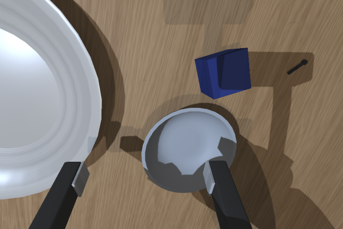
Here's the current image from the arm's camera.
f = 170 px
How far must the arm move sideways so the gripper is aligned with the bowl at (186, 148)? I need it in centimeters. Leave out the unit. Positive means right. +3.8
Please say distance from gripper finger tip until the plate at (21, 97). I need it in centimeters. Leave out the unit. 11.8
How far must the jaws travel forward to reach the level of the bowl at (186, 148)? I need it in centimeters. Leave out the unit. 4.5
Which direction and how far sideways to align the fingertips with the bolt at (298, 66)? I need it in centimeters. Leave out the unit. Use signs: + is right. +14.0
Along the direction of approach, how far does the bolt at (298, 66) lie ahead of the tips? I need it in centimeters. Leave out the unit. 8.0
